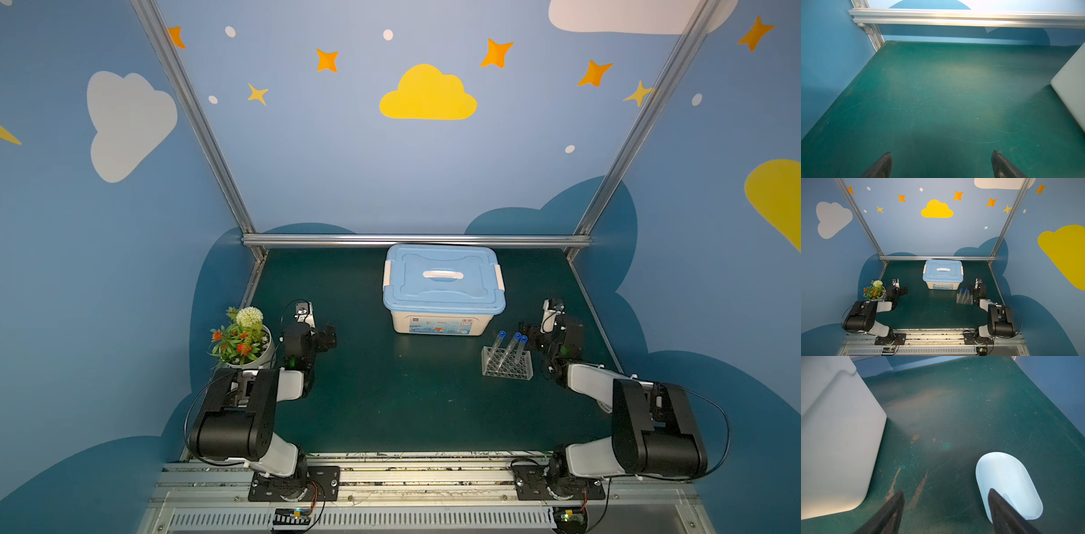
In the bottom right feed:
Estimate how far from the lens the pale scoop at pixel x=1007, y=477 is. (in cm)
Approximately 14.8 cm.

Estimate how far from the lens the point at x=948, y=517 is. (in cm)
Approximately 14.0 cm.

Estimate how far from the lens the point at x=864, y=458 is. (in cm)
Approximately 16.3 cm.

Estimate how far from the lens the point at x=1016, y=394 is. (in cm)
Approximately 23.4 cm.

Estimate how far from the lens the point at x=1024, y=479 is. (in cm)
Approximately 14.1 cm.

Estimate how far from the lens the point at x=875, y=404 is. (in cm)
Approximately 20.3 cm.

